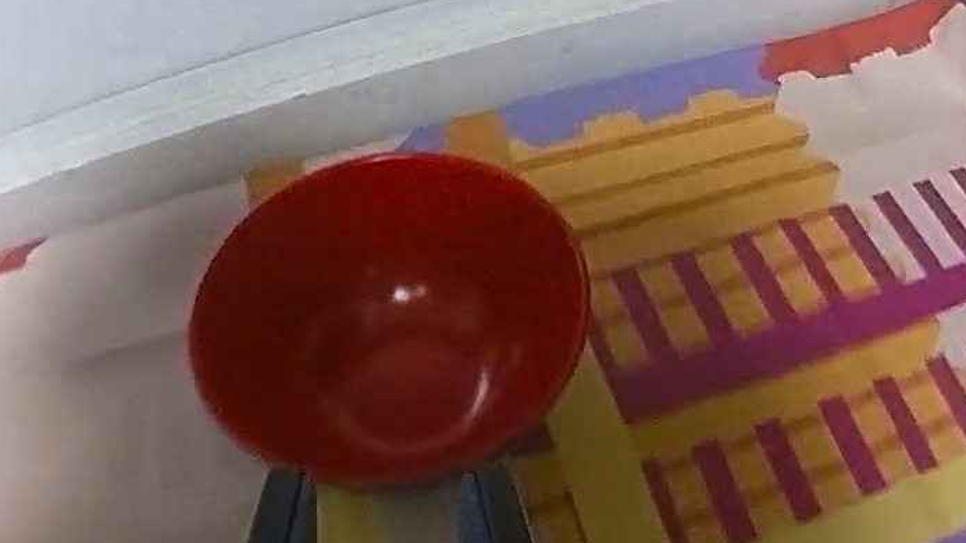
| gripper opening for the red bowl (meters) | 0.12 |
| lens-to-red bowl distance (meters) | 0.30 |
